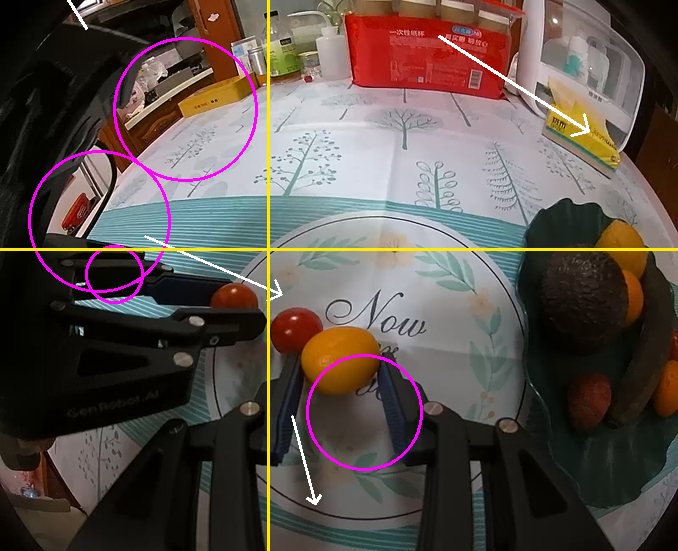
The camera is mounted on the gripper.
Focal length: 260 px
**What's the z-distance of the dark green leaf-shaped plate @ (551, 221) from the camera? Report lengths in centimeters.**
~13.8 centimetres

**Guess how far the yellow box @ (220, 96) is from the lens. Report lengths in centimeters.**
~40.2 centimetres

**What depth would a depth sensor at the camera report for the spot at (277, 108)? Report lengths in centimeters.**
~33.9 centimetres

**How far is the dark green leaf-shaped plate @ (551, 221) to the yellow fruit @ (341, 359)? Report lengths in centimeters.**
~17.8 centimetres

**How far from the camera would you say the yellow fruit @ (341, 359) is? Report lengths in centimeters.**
~10.6 centimetres

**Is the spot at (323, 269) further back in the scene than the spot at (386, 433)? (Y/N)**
Y

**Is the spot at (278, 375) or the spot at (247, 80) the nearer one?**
the spot at (278, 375)

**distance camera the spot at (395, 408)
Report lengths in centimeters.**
~8.3 centimetres

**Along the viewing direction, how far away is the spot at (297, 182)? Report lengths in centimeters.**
~21.8 centimetres

